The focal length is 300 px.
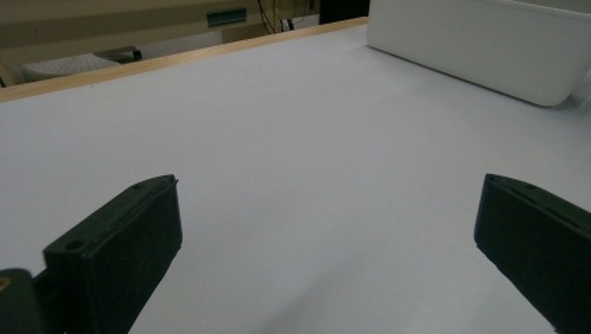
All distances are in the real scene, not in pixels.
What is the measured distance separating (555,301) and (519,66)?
34.5 cm

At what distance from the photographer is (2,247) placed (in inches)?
6.81

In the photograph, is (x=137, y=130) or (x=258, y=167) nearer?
(x=258, y=167)

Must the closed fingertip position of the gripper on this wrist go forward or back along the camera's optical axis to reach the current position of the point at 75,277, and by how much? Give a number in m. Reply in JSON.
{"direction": "back", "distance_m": 0.059}

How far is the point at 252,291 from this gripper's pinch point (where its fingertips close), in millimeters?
80

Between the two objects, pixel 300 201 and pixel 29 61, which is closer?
pixel 300 201

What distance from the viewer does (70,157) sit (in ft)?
0.78

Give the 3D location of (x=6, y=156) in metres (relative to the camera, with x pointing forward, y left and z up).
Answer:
(0.235, 0.227, 0.008)

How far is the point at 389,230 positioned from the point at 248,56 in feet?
1.06

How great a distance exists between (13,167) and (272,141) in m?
0.20

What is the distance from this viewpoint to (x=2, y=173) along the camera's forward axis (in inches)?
8.68

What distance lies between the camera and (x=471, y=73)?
0.36 metres

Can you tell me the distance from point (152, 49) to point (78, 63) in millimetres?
505

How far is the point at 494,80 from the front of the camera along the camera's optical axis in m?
0.35

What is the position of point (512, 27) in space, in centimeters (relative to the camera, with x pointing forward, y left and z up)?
(31.5, -22.7, 14.7)

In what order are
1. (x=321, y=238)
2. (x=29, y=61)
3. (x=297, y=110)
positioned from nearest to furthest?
(x=321, y=238) < (x=297, y=110) < (x=29, y=61)

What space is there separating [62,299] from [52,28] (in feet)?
4.71

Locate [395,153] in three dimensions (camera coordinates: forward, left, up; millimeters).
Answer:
(257, -84, 11)

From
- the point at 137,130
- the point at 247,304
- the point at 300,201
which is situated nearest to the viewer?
the point at 247,304

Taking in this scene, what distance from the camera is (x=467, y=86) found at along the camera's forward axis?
1.199 ft

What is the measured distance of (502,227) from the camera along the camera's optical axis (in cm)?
8.2

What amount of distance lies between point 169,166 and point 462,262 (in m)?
0.21

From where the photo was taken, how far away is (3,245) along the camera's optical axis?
0.17 meters

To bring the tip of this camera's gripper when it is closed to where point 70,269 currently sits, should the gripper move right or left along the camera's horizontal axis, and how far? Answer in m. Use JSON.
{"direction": "left", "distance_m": 0.050}

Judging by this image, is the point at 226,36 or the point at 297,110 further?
the point at 226,36

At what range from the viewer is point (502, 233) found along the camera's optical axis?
0.08 metres

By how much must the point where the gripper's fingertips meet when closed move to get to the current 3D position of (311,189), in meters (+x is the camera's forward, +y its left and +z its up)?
(0.106, -0.002, -0.009)
